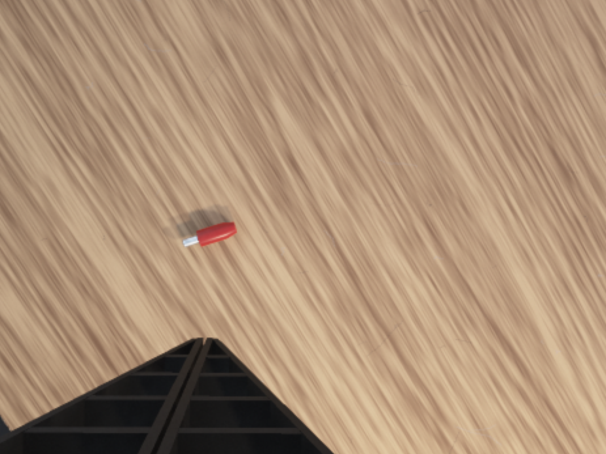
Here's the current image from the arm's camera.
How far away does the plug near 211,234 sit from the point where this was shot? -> Its depth is about 0.34 m.
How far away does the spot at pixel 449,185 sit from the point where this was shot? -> Its depth is about 0.36 m.
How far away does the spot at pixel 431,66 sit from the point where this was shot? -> Its depth is about 0.35 m.
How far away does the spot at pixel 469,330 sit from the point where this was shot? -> Its depth is about 0.37 m.
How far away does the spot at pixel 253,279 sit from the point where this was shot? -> Its depth is about 0.36 m.
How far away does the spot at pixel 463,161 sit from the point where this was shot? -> Its depth is about 0.36 m.
